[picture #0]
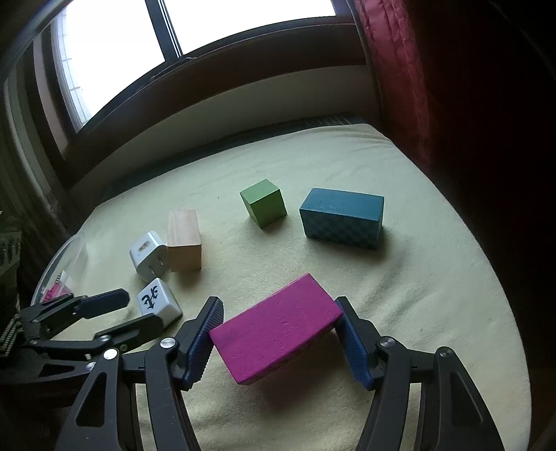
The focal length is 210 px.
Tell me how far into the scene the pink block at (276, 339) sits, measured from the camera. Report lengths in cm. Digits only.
7.9
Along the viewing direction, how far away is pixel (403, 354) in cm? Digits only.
6.1
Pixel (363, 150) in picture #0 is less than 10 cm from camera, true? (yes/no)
No
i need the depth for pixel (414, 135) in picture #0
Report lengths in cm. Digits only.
26.0
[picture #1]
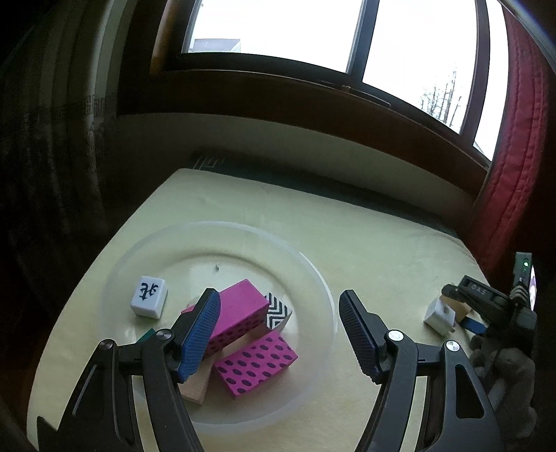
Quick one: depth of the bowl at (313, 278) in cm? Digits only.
22.3
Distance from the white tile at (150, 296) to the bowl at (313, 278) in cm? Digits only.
16.7
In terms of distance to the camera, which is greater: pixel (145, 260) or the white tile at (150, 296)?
pixel (145, 260)
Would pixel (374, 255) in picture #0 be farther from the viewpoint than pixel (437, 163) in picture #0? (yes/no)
No
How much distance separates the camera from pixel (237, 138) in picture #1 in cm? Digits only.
47.0
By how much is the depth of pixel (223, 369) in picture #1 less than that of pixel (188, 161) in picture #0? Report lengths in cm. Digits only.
26.4
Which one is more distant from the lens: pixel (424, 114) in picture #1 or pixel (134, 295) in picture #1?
pixel (424, 114) in picture #1
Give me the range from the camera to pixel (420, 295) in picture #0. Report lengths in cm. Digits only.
9.8
